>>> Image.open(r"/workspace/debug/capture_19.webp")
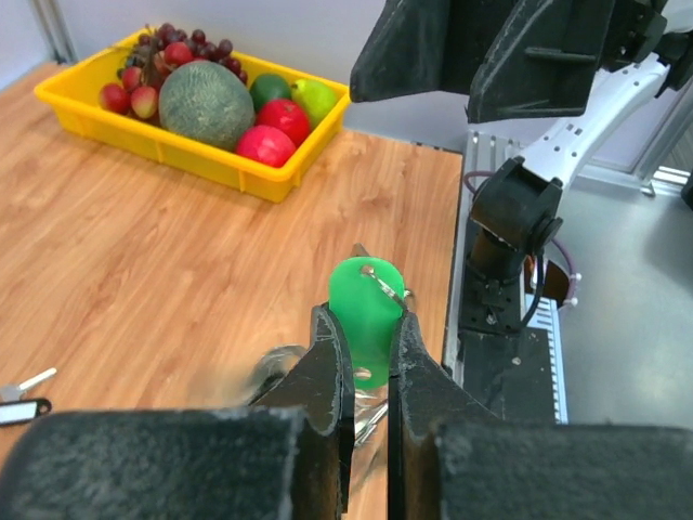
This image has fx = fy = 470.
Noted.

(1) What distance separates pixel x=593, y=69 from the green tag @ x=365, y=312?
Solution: From pixel x=593, y=69 to the green tag @ x=365, y=312 it is 15.6 centimetres.
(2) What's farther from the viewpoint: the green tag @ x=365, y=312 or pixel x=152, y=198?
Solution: From the camera's viewpoint, the farther of the green tag @ x=365, y=312 and pixel x=152, y=198 is pixel x=152, y=198.
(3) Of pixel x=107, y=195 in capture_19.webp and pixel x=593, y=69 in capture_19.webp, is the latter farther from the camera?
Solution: Nope
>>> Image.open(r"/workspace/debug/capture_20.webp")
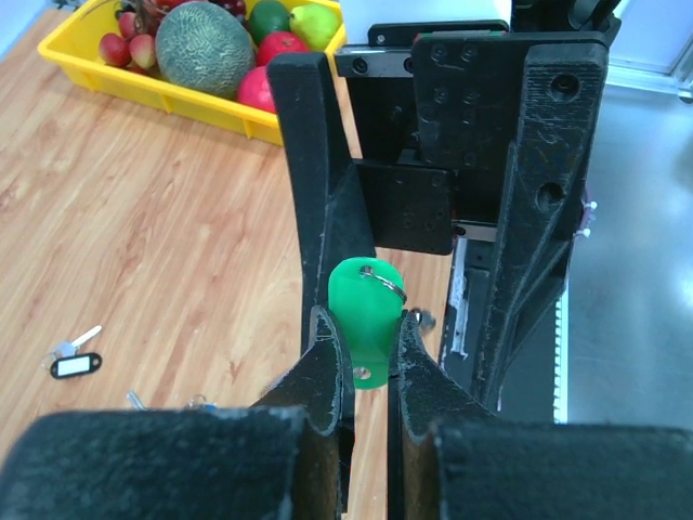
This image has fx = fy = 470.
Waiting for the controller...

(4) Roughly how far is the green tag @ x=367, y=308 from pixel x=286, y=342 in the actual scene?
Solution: As the crow flies, the green tag @ x=367, y=308 to pixel x=286, y=342 is 38.4 centimetres.
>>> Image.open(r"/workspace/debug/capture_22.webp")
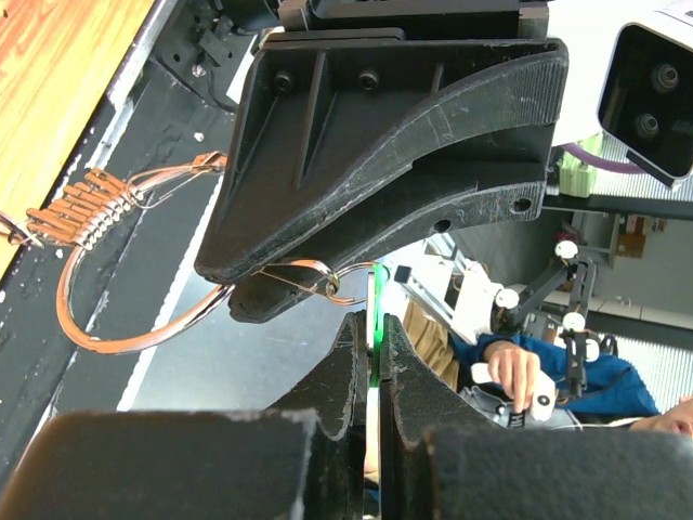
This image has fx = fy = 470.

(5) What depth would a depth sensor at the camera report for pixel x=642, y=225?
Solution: The distance between the lens and pixel x=642, y=225 is 399.3 centimetres.
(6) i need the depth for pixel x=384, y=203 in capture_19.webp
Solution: As far as I can tell, pixel x=384, y=203 in capture_19.webp is 65.1 centimetres from the camera.
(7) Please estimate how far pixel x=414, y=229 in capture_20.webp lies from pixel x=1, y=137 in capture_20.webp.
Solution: Taking depth into account, pixel x=414, y=229 in capture_20.webp and pixel x=1, y=137 in capture_20.webp are 68.0 centimetres apart.
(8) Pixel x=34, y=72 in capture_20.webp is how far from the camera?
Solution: Along the camera's viewing axis, pixel x=34, y=72 in capture_20.webp is 71.7 centimetres out.
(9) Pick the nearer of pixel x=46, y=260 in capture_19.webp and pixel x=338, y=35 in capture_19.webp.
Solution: Between pixel x=46, y=260 in capture_19.webp and pixel x=338, y=35 in capture_19.webp, the lens is nearest to pixel x=46, y=260 in capture_19.webp.
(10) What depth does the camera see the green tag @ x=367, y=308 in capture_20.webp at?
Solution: The distance from the camera to the green tag @ x=367, y=308 in capture_20.webp is 12.7 centimetres.
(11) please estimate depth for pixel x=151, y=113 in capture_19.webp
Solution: The depth of pixel x=151, y=113 in capture_19.webp is 63.6 centimetres.
